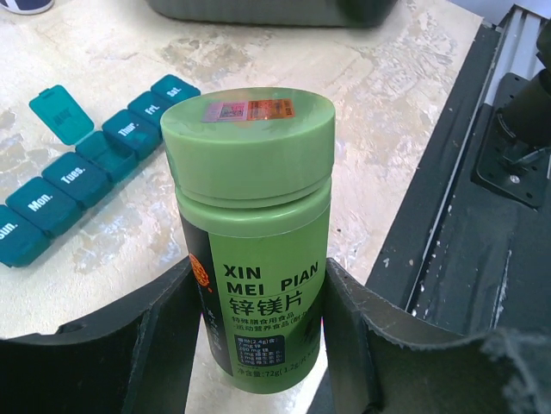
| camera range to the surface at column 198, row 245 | 10 cm |
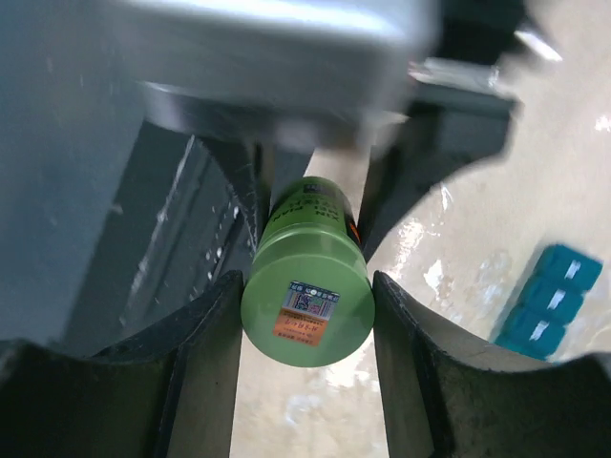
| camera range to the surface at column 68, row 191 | 35 cm |
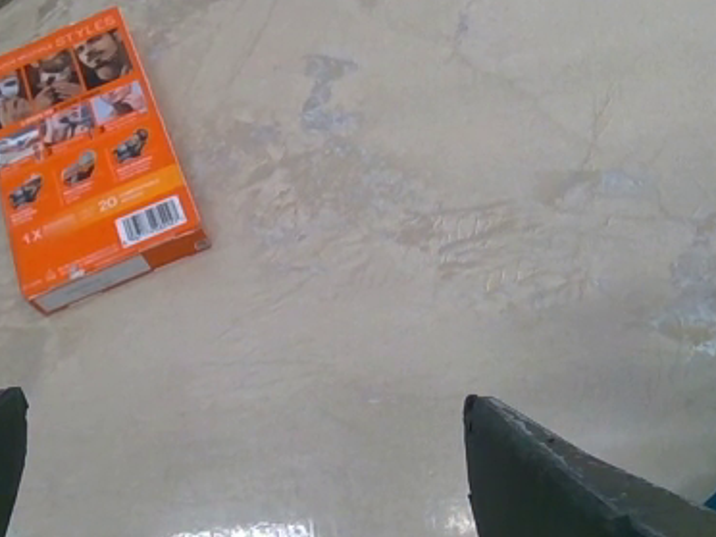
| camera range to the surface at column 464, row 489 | 33 cm |
